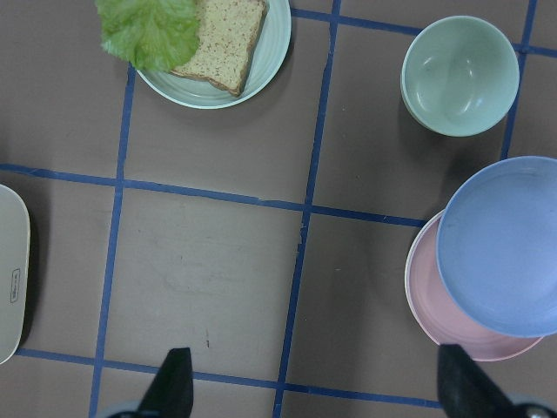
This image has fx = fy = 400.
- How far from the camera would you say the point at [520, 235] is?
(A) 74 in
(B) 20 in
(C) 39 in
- (B)
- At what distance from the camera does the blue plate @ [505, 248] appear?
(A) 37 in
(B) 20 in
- (B)
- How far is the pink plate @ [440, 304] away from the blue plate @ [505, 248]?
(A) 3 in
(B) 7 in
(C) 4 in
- (C)
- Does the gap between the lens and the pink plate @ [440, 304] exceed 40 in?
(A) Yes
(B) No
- (B)
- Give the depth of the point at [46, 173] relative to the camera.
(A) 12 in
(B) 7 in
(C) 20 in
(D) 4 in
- (C)
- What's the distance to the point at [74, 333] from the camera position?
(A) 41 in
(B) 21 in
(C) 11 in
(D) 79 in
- (B)
